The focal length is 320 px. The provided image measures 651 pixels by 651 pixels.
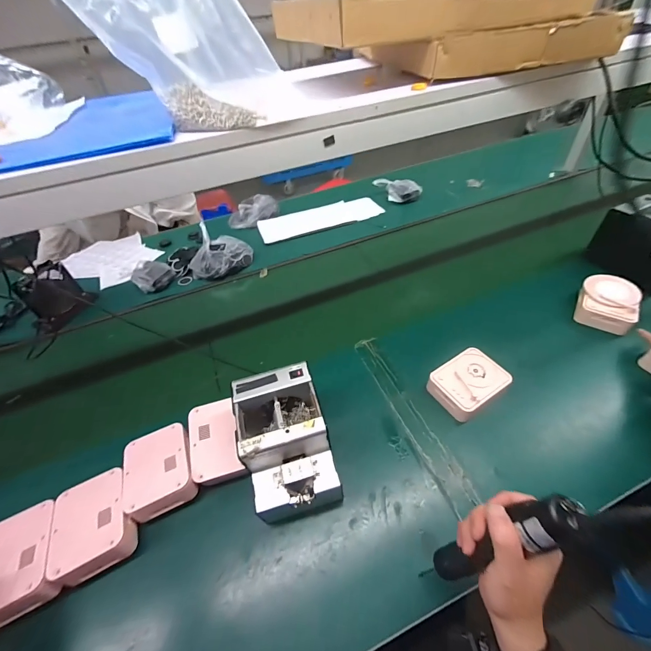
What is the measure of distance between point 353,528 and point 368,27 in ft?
2.21

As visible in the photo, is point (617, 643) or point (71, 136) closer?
point (71, 136)

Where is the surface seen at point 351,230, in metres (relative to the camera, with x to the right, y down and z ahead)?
(0.090, -0.322, 1.086)

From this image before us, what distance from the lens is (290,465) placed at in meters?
0.46

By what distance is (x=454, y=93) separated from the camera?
457mm

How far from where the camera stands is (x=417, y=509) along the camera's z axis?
496mm

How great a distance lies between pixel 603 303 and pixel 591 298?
0.077 feet

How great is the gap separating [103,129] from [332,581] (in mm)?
706

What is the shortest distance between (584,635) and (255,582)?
107.8cm

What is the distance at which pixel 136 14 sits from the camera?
32.1cm

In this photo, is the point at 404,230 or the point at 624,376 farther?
the point at 404,230

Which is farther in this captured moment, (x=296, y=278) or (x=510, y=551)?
(x=296, y=278)

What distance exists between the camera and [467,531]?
349mm

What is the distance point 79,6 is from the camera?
305 mm

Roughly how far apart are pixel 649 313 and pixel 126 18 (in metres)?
1.08

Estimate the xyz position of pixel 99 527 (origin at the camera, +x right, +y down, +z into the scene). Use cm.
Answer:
(-32.2, 28.8, 45.6)

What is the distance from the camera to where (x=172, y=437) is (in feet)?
1.80

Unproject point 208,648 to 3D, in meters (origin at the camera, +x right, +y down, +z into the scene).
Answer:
(-0.164, 0.455, 0.451)

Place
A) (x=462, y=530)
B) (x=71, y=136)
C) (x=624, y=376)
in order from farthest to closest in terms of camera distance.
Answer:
1. (x=624, y=376)
2. (x=71, y=136)
3. (x=462, y=530)

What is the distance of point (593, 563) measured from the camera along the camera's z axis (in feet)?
2.98

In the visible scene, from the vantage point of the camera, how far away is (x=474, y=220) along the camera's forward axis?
1010mm

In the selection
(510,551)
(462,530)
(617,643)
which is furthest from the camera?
(617,643)

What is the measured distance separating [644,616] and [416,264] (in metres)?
1.08
